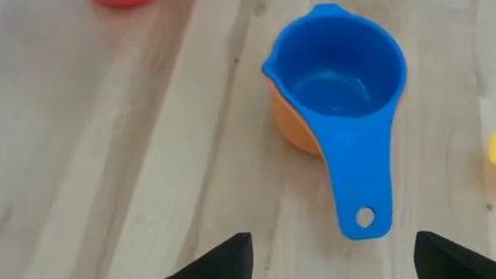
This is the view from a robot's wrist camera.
**how to center the jaws on the blue cup at (334, 68)? left or right, up or down, how much
A: right by 1 centimetre / up by 4 centimetres
B: right by 1 centimetre / down by 4 centimetres**
A

**What distance along the pointing axis separates the jaws from the blue cup at (334, 68)?
A: 8 centimetres
B: 2 centimetres
C: 4 centimetres
D: 17 centimetres**
D

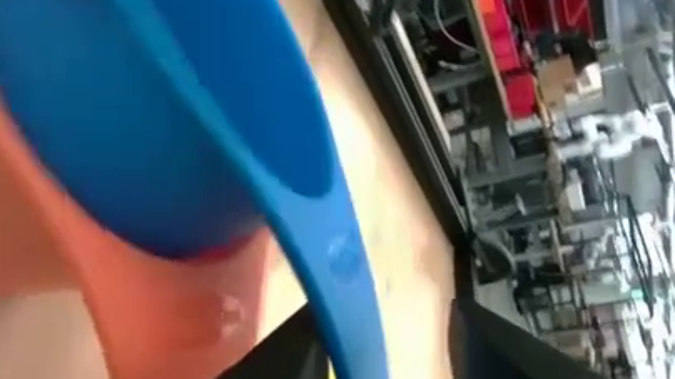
**how to center the jaws on the light blue cup at (152, 75)? left or right, up or down, how much
A: left by 4 centimetres / down by 5 centimetres
B: left by 4 centimetres / up by 5 centimetres
C: right by 4 centimetres / up by 5 centimetres
D: right by 4 centimetres / down by 5 centimetres**
B

